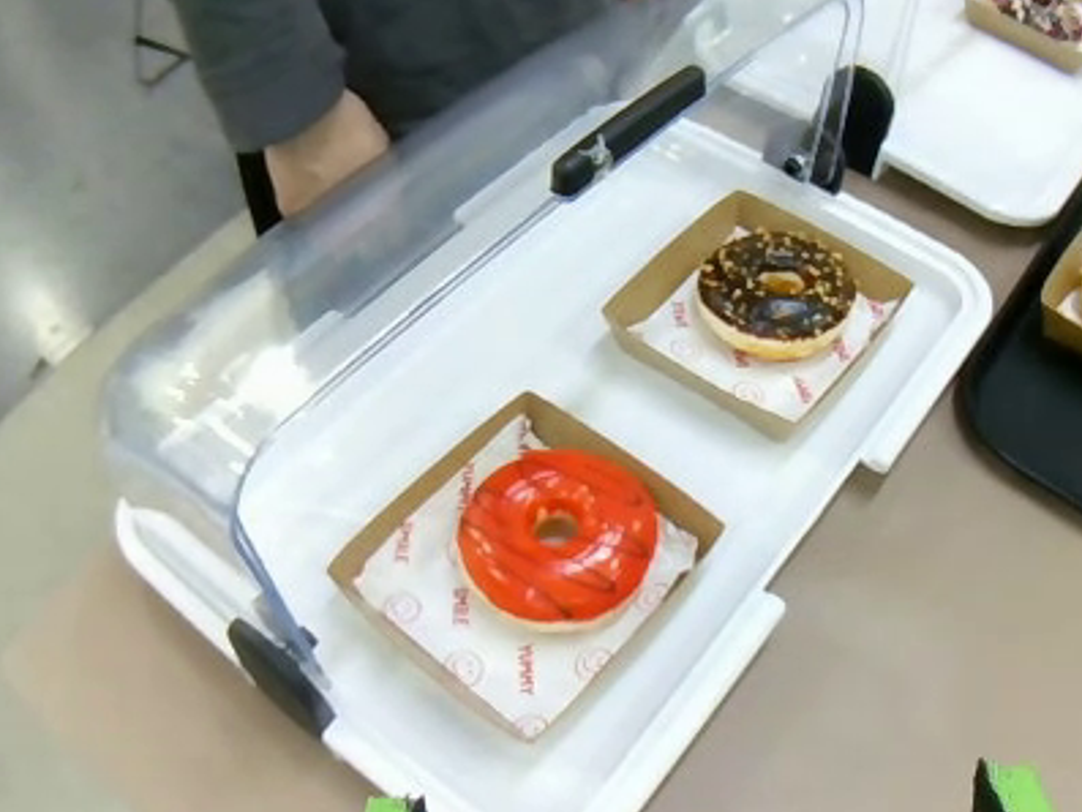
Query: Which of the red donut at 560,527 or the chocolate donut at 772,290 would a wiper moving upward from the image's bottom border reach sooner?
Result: The red donut
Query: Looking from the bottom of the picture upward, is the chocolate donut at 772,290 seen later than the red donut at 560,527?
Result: Yes
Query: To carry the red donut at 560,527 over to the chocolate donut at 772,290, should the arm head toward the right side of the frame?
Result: Yes
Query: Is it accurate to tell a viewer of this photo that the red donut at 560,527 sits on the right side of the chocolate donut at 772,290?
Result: No
